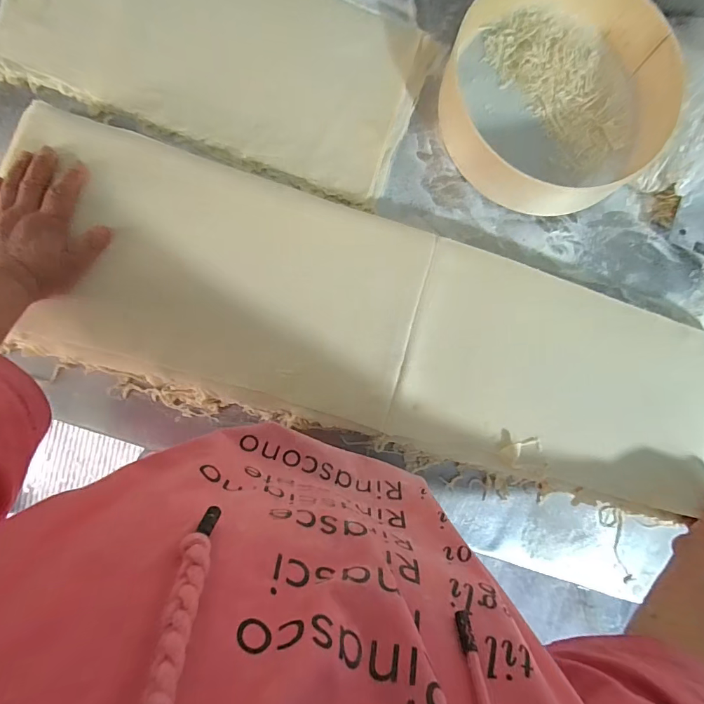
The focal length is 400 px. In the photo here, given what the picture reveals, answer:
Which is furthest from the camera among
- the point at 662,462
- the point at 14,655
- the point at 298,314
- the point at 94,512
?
the point at 662,462

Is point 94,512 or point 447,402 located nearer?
point 94,512

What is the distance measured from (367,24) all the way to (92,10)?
330 mm

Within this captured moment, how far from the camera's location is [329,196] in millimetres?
520

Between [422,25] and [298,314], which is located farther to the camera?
[422,25]

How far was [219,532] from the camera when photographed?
209 mm

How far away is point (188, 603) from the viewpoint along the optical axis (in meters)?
0.162

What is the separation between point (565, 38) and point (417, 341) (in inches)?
18.36

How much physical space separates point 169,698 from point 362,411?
35.2 cm

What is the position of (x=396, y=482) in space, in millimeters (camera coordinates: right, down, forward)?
(41, 117, 358)

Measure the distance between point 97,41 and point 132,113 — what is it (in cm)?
8.5

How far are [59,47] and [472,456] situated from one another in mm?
692

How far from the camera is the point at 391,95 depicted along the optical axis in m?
0.528

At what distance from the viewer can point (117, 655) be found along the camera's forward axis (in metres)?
0.147

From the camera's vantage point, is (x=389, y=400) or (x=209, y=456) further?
(x=389, y=400)

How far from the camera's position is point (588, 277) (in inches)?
22.17

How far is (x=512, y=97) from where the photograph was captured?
539mm

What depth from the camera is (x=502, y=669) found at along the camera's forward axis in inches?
7.89

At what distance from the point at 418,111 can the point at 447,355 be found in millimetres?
340

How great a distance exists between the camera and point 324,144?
1.706ft

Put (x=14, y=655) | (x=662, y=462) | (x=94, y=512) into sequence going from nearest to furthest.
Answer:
(x=14, y=655) < (x=94, y=512) < (x=662, y=462)

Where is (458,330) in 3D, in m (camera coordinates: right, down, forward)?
(0.134, -0.027, 0.492)

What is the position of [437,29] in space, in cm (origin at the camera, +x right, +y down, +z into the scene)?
(12.0, -44.7, 55.2)
